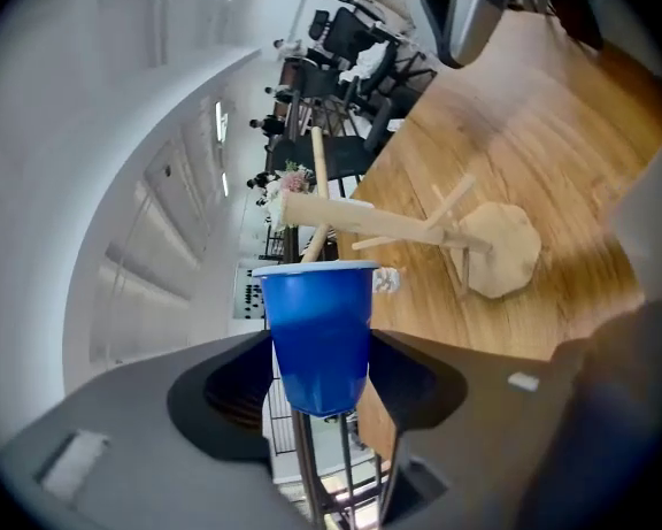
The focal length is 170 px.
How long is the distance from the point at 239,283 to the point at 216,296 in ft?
4.114

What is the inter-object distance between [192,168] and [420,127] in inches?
209.37

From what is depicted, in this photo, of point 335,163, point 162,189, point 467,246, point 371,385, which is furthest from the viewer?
point 162,189

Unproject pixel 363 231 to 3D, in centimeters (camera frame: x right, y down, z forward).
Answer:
(2.4, -2.4, 12.2)

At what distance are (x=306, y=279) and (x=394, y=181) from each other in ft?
1.659

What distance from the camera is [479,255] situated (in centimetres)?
24.9

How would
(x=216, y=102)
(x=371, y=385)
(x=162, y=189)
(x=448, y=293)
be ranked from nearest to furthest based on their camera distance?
1. (x=448, y=293)
2. (x=371, y=385)
3. (x=162, y=189)
4. (x=216, y=102)

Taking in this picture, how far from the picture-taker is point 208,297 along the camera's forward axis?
15.536 ft

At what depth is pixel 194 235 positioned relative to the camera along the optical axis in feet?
14.152

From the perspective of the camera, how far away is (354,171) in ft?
2.903

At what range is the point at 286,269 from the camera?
0.071 m

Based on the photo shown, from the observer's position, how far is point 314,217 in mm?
104

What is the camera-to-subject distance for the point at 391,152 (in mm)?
468

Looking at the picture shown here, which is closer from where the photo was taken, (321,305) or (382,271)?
(321,305)

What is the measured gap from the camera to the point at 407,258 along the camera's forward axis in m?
0.423

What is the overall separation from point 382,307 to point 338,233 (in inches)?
16.63

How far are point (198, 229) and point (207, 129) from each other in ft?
9.881

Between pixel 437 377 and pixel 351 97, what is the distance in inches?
51.94

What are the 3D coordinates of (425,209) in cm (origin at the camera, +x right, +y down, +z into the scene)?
(22.4, -12.6, 36.9)

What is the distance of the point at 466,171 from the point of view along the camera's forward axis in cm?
26.7

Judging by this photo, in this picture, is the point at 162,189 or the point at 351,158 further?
the point at 162,189

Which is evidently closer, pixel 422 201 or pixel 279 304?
pixel 279 304

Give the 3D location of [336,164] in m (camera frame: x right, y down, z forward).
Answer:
(0.036, -0.578, 0.908)
